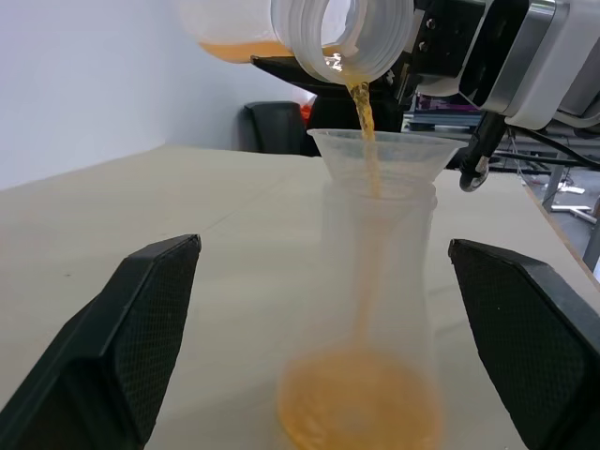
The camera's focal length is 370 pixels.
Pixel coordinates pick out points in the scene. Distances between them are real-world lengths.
Input: If I drew a straight line from the point at (95, 315) to the point at (377, 43), how long would it be? Roughly is fine. Answer in a sentence.
Output: A straight line from the point at (95, 315) to the point at (377, 43) would be 13 centimetres long.
Input: If I drew a straight line from the point at (501, 52) to the point at (577, 317), how long would it be? Roughly is fine. Answer in a sentence.
Output: A straight line from the point at (501, 52) to the point at (577, 317) would be 12 centimetres long.
Input: If I drew a straight line from the point at (312, 436) to the point at (574, 433), how long would it be? Roughly is fine. Answer in a sentence.
Output: A straight line from the point at (312, 436) to the point at (574, 433) would be 16 centimetres long.
